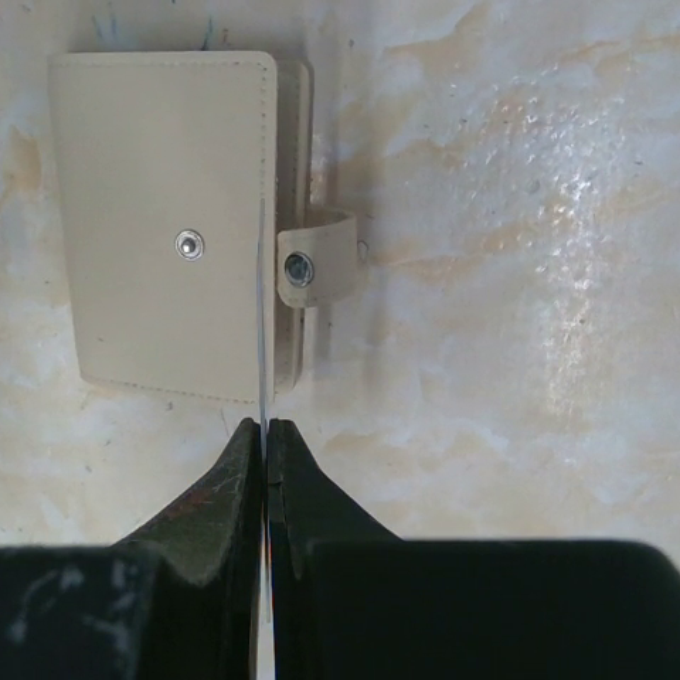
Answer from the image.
the beige wallet-style holder depth estimate: 0.181 meters.
the beige wallet-style holder width across: 0.087 meters.
